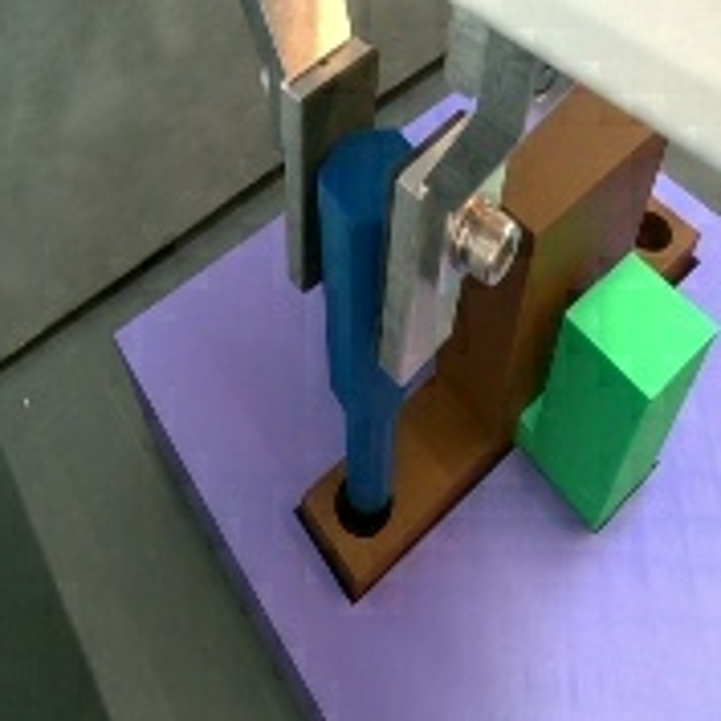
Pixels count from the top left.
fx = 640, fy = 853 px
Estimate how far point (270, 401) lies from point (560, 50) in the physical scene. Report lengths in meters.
0.180 m
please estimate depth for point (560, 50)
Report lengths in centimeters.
7.3 cm
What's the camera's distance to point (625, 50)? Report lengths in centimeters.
6.9 cm
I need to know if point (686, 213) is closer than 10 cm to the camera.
No
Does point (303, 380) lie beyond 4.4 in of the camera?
Yes
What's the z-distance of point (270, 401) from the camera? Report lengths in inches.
9.4 in
